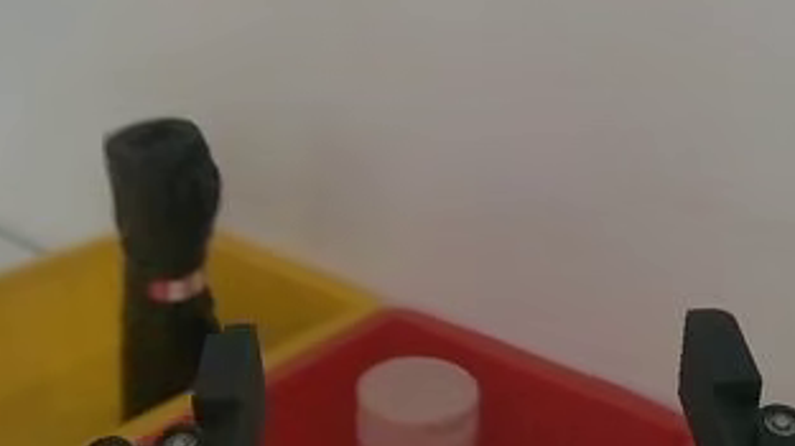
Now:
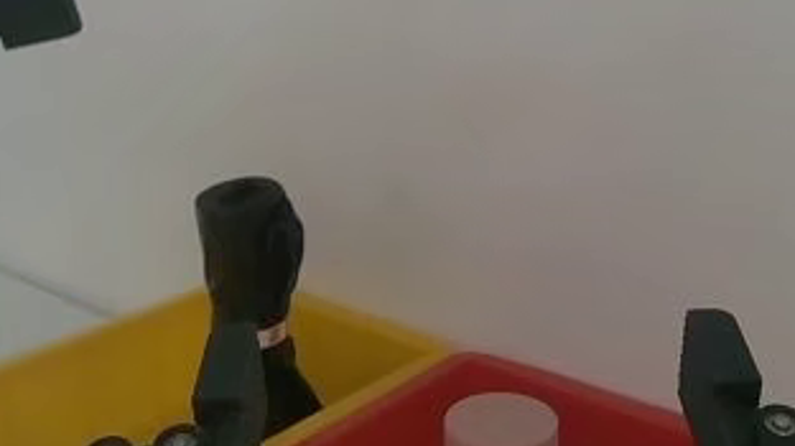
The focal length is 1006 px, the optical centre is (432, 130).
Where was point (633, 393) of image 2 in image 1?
[559, 359]
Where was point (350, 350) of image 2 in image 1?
[270, 300]
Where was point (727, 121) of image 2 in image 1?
[673, 81]
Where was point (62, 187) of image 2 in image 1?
out of view
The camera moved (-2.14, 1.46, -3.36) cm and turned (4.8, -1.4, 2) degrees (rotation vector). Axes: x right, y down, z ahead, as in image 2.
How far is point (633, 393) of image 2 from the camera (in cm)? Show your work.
Same point in image 1: (559, 359)
Lens distortion: small
Without the rotation = (559, 359) rotated by (-4.8, 1.4, -2) degrees = (597, 445)
Disparity in y = 445 - 393 = 52 px
Pixels from centre = 445 - 130 = 315 px
Depth = (focal length * move down - pixels from centre * move ahead) / disparity = (1006 * 1.46 - 315 * (-3.36)) / 52 = (1468.76 - (-1058.4)) / 52 = 2527.16 / 52 = 48.6 cm
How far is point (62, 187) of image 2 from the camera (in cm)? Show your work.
Same point in image 1: out of view, so can't triangulate
Estimated depth: about 75.1 cm
